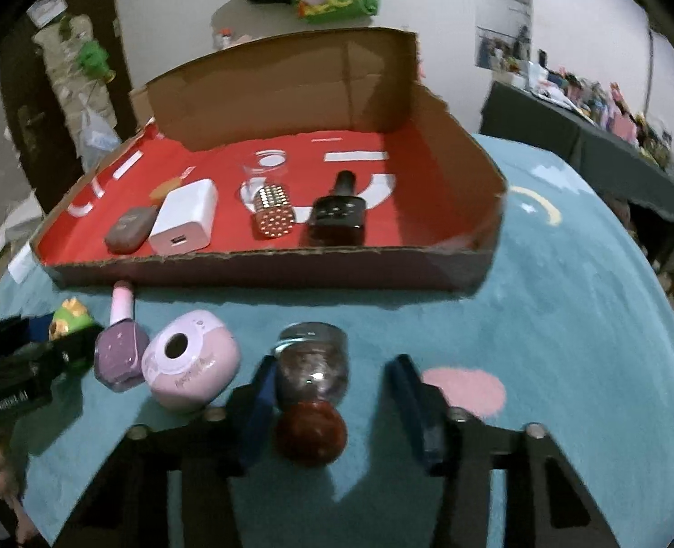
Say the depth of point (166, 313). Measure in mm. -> 147
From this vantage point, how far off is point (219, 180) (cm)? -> 25.4
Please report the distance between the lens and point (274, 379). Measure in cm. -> 10.1
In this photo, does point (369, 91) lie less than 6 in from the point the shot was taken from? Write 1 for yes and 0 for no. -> 0
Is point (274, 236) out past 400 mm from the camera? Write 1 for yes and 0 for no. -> 0
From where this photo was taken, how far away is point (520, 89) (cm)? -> 77.0
